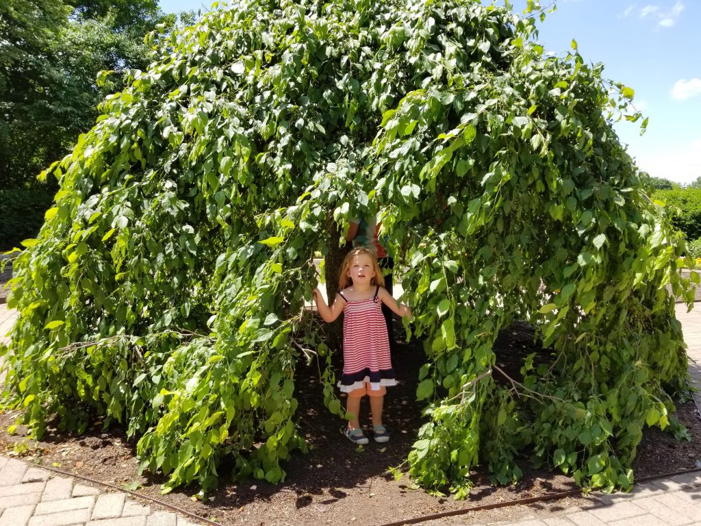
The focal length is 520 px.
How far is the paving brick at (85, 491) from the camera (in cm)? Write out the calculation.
Edge pixels: (71, 493), (99, 491)
True span: about 16.5 cm
Apparent span = sqrt((99 - 71)^2 + (493 - 491)^2) = 28 px
Depth = focal length * true span / apparent span = 520 * 16.5 / 28 = 306.4 cm
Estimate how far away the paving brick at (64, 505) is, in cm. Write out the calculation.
Edge pixels: (35, 509), (94, 501)
True span: about 33.5 cm
Apparent span = sqrt((94 - 35)^2 + (509 - 501)^2) = 60 px
Depth = focal length * true span / apparent span = 520 * 33.5 / 60 = 290.3 cm
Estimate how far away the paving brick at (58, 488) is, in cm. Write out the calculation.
Edge pixels: (44, 488), (72, 488)
True span: about 16.5 cm
Apparent span = 72 - 44 = 28 px
Depth = focal length * true span / apparent span = 520 * 16.5 / 28 = 306.4 cm
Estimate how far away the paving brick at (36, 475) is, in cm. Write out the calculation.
Edge pixels: (22, 478), (49, 476)
True span: about 17.1 cm
Apparent span = sqrt((49 - 22)^2 + (478 - 476)^2) = 27 px
Depth = focal length * true span / apparent span = 520 * 17.1 / 27 = 329.3 cm
